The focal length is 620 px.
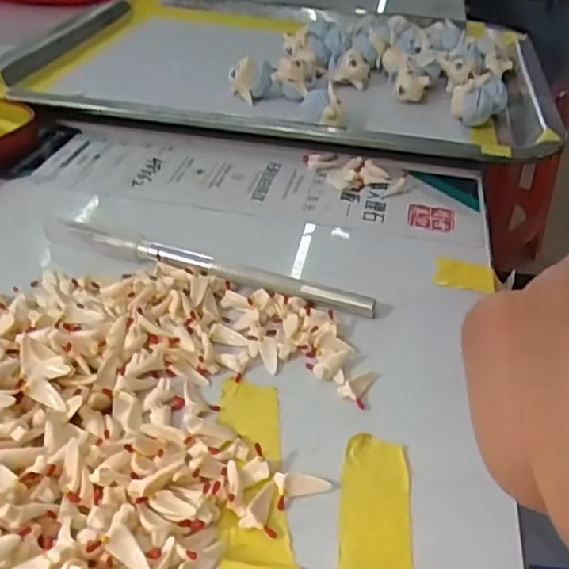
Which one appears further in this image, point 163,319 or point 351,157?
point 351,157

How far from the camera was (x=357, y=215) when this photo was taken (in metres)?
0.30

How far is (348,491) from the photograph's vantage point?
17.9 centimetres

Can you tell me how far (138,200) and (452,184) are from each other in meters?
0.17

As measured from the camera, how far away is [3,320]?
217 mm

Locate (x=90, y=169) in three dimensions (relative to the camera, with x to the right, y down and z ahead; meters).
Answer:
(-0.103, -0.062, 0.336)

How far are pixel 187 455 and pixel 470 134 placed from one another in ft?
0.96

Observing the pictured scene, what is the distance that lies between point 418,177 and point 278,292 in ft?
0.43

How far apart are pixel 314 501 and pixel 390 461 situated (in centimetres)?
2.8

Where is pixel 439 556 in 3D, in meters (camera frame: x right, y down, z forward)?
(0.042, 0.073, 0.164)

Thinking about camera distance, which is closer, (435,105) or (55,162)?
(55,162)

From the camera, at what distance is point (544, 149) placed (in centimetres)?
32.8

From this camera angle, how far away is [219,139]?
36.1 centimetres

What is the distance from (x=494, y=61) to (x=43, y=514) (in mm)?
421

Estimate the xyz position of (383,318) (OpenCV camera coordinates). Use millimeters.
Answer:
(39, 13, 245)

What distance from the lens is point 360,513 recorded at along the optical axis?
6.84 inches

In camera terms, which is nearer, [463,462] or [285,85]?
[463,462]

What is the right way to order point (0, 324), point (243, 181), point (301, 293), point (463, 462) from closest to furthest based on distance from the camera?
1. point (463, 462)
2. point (0, 324)
3. point (301, 293)
4. point (243, 181)

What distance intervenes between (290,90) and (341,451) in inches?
10.58

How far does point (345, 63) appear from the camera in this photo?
1.366ft

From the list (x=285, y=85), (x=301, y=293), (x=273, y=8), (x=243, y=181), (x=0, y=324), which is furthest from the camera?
(x=273, y=8)

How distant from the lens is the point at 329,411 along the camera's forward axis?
20.5 cm

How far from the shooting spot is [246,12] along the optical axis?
1.811ft
